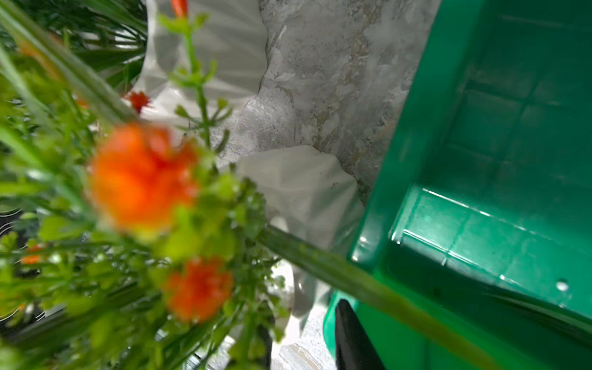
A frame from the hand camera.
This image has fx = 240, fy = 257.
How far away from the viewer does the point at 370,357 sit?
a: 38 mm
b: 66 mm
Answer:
b
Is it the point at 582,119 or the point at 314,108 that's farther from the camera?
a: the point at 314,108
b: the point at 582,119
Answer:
a
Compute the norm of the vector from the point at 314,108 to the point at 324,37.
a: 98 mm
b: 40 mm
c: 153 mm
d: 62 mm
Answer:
b
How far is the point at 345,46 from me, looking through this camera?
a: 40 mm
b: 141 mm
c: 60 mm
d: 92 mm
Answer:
b
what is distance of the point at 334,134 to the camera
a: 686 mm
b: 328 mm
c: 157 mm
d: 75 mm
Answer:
c
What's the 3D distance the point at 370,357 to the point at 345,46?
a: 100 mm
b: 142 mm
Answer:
b
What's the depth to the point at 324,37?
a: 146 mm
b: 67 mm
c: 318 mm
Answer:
a
